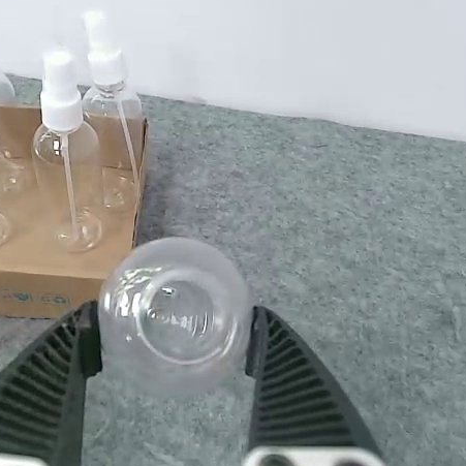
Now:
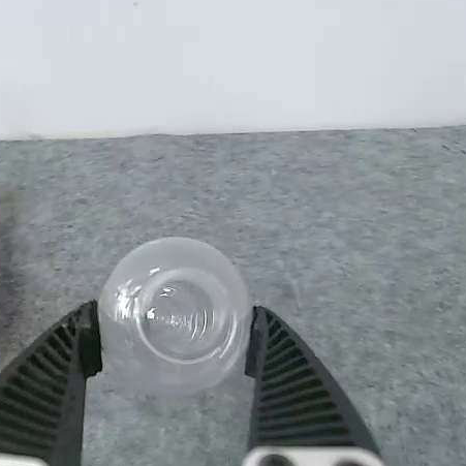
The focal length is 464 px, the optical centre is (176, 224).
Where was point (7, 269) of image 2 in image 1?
[159, 225]
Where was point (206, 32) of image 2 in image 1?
[410, 19]
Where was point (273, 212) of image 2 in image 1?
[441, 229]
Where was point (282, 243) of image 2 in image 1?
[447, 265]
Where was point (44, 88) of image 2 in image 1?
[222, 53]
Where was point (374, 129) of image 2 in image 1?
out of view
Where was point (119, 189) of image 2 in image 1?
[275, 169]
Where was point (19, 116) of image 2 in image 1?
[189, 77]
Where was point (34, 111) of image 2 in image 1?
[205, 75]
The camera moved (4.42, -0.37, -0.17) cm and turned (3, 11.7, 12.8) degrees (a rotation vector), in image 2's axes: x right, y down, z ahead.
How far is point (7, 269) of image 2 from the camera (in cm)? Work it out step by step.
Match in image 1: (159, 225)
Lens distortion: small
With the camera's turn undone = (159, 225) rotated by (-3, -11.7, -12.8) degrees = (66, 264)
Disparity in x = 66 - 7 = 59 px
Pixels from centre = 66 - 176 = -110 px
Depth = (focal length · move right - pixels from centre · move ahead) / disparity = (464 · 4.42 - (-110) · (-0.17)) / 59 = (2050.88 - 18.7) / 59 = 2032.18 / 59 = 34.4 cm
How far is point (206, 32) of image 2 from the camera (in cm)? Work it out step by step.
Match in image 1: (410, 19)
Lens distortion: small
With the camera's turn undone = (410, 19) rotated by (-3, -11.7, -12.8) degrees = (255, 27)
Disparity in x = 255 - 206 = 49 px
Pixels from centre = 255 - 176 = 79 px
Depth = (focal length · move right - pixels from centre · move ahead) / disparity = (464 · 4.42 - 79 · (-0.17)) / 49 = (2050.88 - (-13.43)) / 49 = 2064.31 / 49 = 42.1 cm
